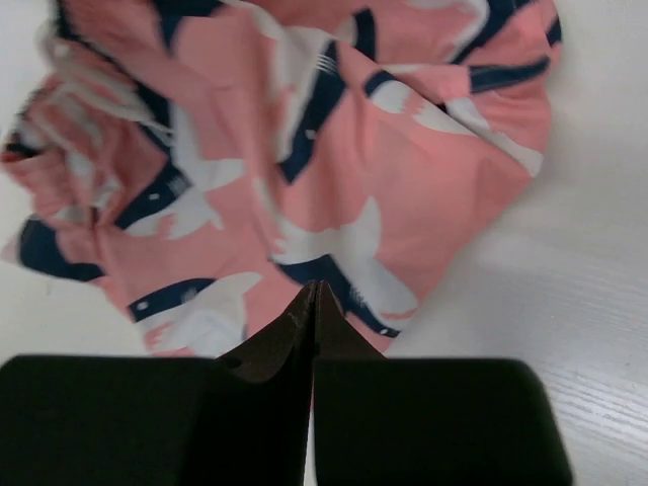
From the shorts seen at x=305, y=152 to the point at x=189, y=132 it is 67 mm.
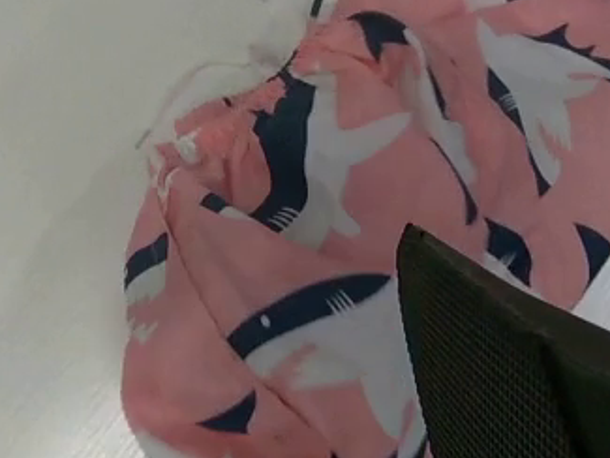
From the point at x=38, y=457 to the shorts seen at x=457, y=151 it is 263 mm.
